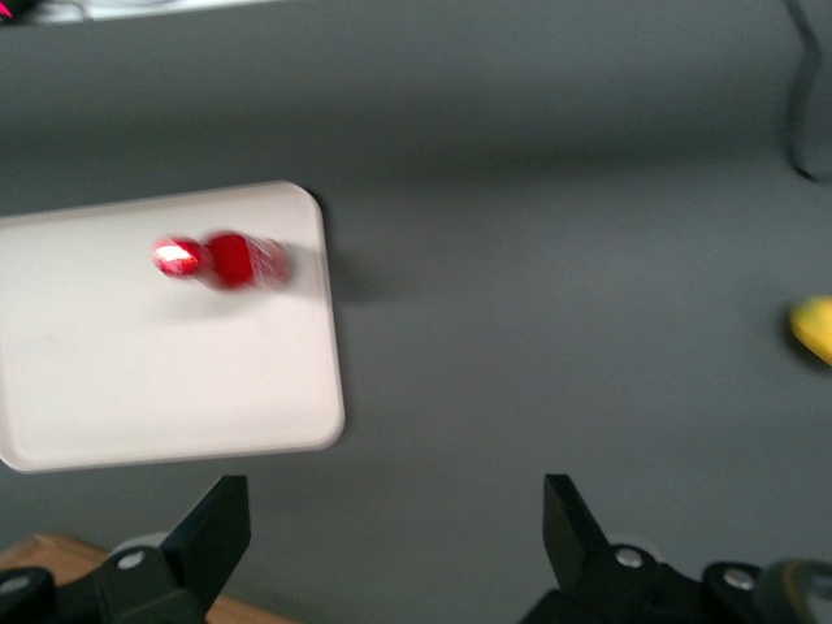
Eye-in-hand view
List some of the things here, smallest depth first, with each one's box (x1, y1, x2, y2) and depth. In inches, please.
red bottle: [152, 231, 291, 290], 16.1 in
brown cardboard box: [0, 534, 298, 624], 19.4 in
white tray: [0, 183, 343, 472], 20.3 in

